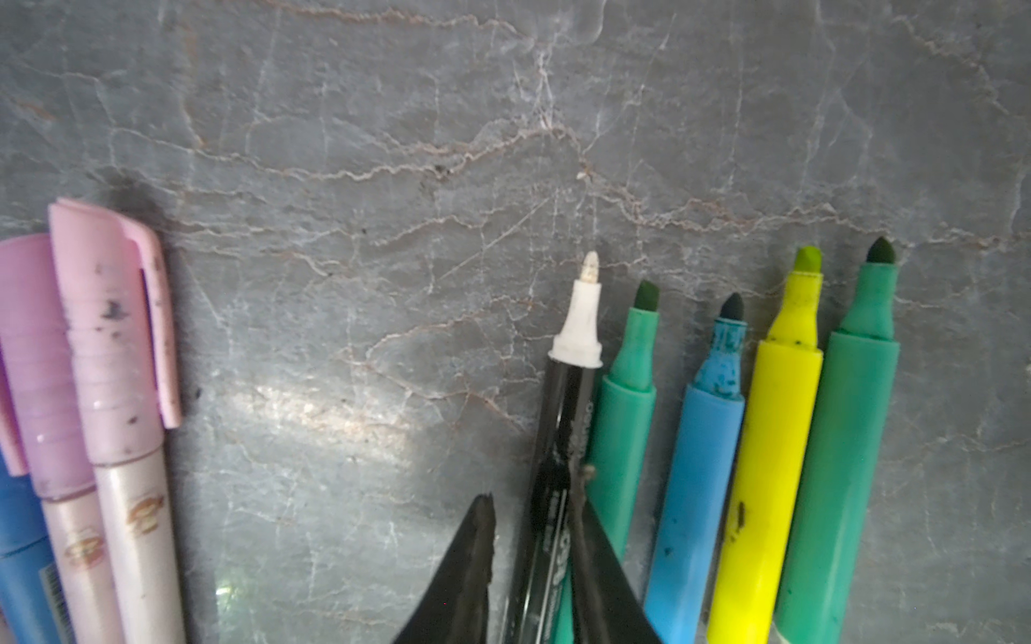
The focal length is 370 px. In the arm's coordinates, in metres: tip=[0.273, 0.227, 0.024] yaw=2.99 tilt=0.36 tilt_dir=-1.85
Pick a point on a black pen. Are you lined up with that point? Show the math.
Black pen: pixel (564, 424)
Where the gripper would land: (522, 483)
Error right in the picture: about 0.011 m
Error up in the picture: about 0.022 m
Picture right, in the arm's axes = (cos(yaw), sin(yaw)) = (cos(2.99), sin(2.99)) = (-0.989, 0.151)
Picture up, in the arm's axes = (-sin(yaw), cos(yaw)) = (-0.151, -0.989)
Move = error right * picture right + error up * picture up = 0.011 * (-0.989, 0.151) + 0.022 * (-0.151, -0.989) = (-0.014, -0.020) m
New position = tip + move = (0.273, 0.227) + (-0.014, -0.020) = (0.259, 0.207) m
Distance to move = sqrt((-0.014)^2 + (-0.020)^2) = 0.024 m
Lined up (within 0.02 m)? 0.024 >= 0.02, so no
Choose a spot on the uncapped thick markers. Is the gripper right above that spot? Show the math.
Uncapped thick markers: pixel (781, 446)
Where the gripper would land: (522, 483)
Error right in the picture: about 0.071 m
Error up in the picture: about 0.014 m
Picture right, in the arm's axes = (cos(yaw), sin(yaw)) = (cos(2.99), sin(2.99)) = (-0.989, 0.151)
Picture up, in the arm's axes = (-sin(yaw), cos(yaw)) = (-0.151, -0.989)
Move = error right * picture right + error up * picture up = 0.071 * (-0.989, 0.151) + 0.014 * (-0.151, -0.989) = (-0.072, -0.003) m
New position = tip + move = (0.273, 0.227) + (-0.072, -0.003) = (0.201, 0.224) m
Distance to move = sqrt((-0.072)^2 + (-0.003)^2) = 0.072 m
Lined up (within 0.02 m)? 0.072 >= 0.02, so no
